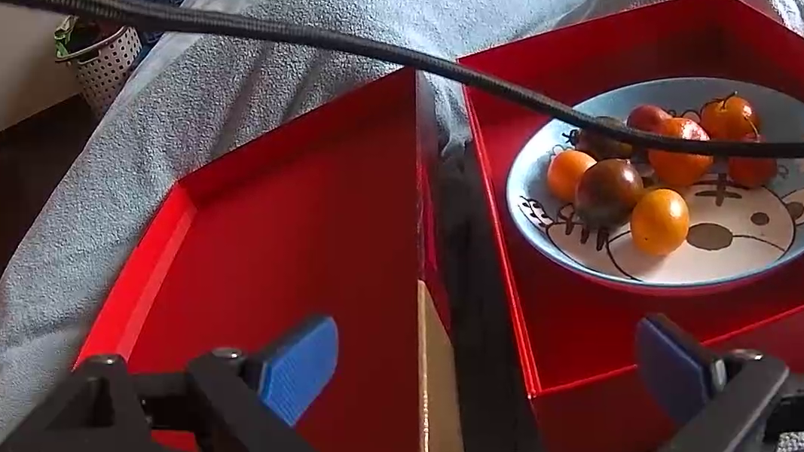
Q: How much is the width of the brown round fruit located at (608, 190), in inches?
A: Approx. 1.3 in.
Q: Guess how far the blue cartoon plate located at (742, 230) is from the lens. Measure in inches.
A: Approx. 11.7 in.
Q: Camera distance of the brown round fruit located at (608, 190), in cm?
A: Approx. 30.8 cm.
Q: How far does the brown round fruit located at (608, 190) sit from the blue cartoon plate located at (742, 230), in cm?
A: Approx. 8.1 cm.
